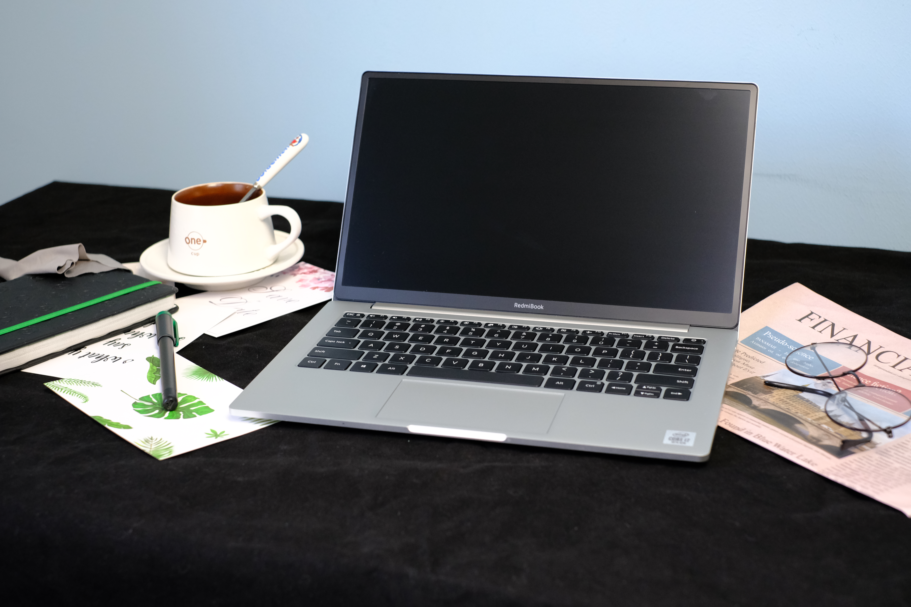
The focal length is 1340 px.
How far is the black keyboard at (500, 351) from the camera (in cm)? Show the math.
Endpoints: (321, 338), (697, 369)
True size ≈ 26.0 cm
Size in the image = √((697 - 321)² + (369 - 338)²) = 377 px
Depth = focal length × true size / size in the image = 1340 × 26.0 / 377 = 92.4 cm
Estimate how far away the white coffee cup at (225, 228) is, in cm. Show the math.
Endpoints: (169, 228), (301, 228)
True size ≈ 10.9 cm
Size in the image = 301 - 169 = 132 px
Depth = focal length × true size / size in the image = 1340 × 10.9 / 132 = 110.7 cm
